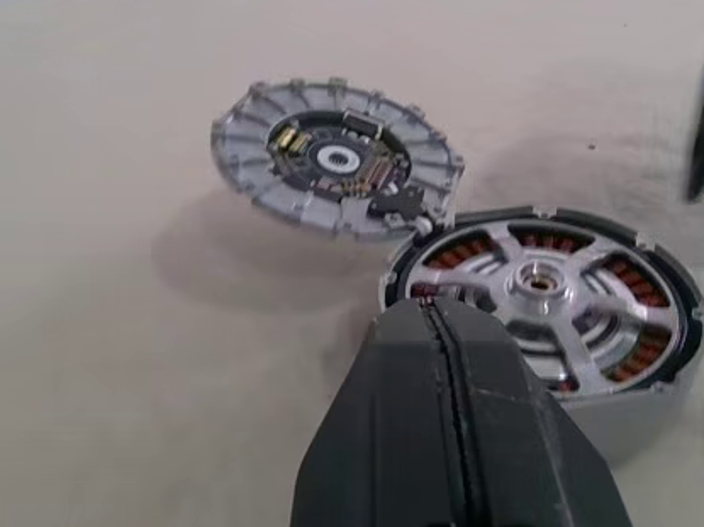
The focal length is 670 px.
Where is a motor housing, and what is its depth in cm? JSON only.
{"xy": [642, 419], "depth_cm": 16.9}
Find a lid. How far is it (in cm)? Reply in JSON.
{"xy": [335, 156], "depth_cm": 21.8}
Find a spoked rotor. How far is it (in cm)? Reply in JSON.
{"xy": [541, 285], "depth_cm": 18.8}
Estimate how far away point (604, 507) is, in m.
0.06
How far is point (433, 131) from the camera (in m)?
0.23
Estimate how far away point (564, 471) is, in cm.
6.2
